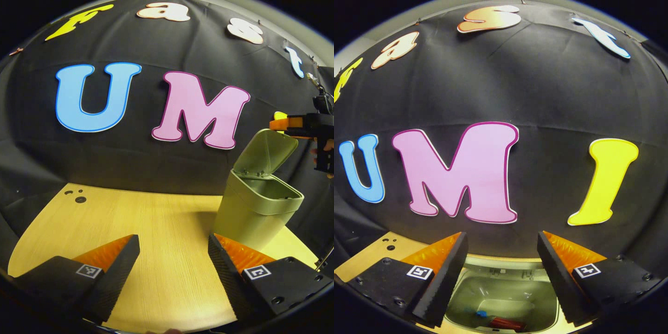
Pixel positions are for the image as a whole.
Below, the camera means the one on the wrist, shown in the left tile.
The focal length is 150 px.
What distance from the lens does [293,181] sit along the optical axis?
2.274 ft

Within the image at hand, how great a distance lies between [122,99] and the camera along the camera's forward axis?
1.353ft

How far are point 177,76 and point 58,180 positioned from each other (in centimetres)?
71.5

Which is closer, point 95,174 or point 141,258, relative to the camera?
point 141,258

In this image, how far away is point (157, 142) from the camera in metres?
0.535

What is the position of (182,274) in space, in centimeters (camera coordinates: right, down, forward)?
(3.8, 33.4, 30.8)

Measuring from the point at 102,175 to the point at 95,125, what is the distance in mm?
258

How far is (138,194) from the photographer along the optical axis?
679 millimetres

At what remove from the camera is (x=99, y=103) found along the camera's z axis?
0.404m

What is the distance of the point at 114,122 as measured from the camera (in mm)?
453

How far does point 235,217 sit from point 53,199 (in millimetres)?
722

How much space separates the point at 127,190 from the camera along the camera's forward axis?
69.3 cm

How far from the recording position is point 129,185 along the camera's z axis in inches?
24.83

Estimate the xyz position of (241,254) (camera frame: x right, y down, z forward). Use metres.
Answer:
(0.060, 0.081, 0.090)

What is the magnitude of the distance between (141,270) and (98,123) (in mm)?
524

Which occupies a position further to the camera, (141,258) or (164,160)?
(164,160)

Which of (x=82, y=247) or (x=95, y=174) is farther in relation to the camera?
(x=95, y=174)
